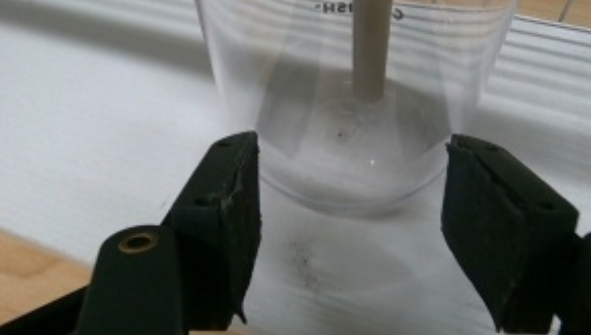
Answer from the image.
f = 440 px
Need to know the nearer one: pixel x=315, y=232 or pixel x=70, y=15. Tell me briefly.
Going with pixel x=315, y=232.
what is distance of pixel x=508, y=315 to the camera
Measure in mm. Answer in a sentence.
It's 76 mm away.
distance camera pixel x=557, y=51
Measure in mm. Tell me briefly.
Estimated at 165 mm.
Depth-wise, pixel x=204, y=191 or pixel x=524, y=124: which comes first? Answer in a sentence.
It looks like pixel x=204, y=191 is nearer.
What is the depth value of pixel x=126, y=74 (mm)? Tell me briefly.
Depth: 171 mm.
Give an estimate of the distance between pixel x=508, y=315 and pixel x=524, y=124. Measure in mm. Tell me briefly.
Roughly 89 mm.
